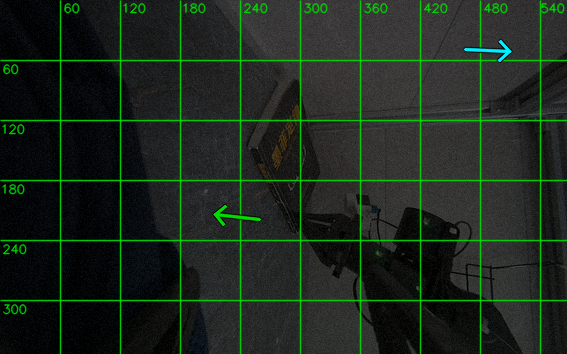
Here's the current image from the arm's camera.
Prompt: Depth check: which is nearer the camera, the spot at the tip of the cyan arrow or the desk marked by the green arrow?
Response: the desk marked by the green arrow

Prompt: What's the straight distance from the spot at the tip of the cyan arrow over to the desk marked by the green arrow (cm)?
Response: 44.6cm

